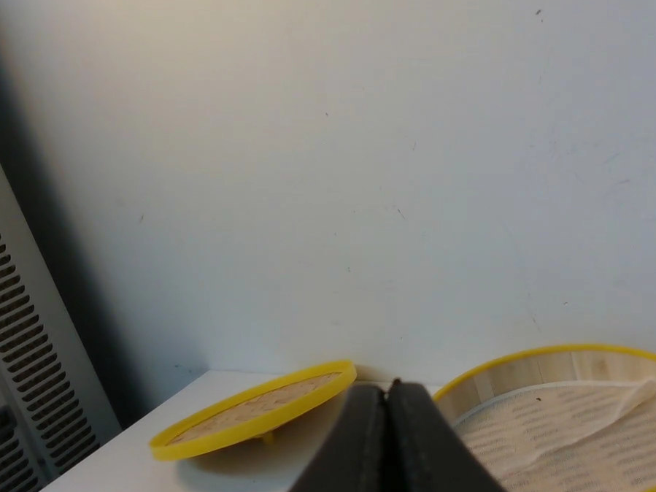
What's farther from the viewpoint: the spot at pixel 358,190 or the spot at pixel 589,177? the spot at pixel 358,190
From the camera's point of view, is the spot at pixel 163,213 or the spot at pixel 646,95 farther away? the spot at pixel 163,213
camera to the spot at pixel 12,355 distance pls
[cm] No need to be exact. 111 centimetres
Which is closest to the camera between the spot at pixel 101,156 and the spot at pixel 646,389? the spot at pixel 646,389
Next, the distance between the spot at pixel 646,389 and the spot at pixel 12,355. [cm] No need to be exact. 95 centimetres
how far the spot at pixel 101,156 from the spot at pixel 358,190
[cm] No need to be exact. 47 centimetres
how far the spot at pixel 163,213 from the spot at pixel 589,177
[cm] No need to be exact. 63 centimetres
